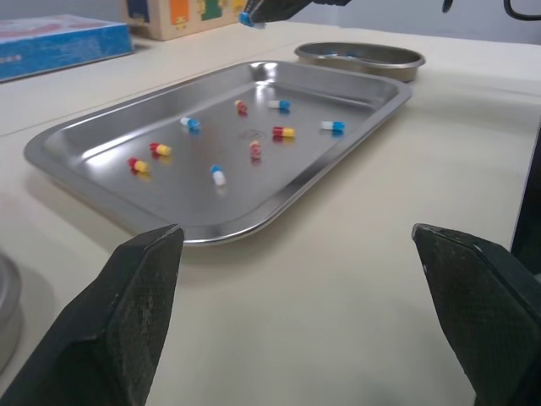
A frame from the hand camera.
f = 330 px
Tell which is farther away: pixel (297, 69) or pixel (329, 181).
=> Pixel (297, 69).
Tell which is farther away: pixel (370, 303) or pixel (480, 313).
=> Pixel (370, 303).
Tell which is farther away: pixel (237, 334) or pixel (170, 298).
=> Pixel (237, 334).
How far does pixel (456, 293) lie from the point of view of this shot? In cm, please.
=> Approx. 8.0 centimeters.
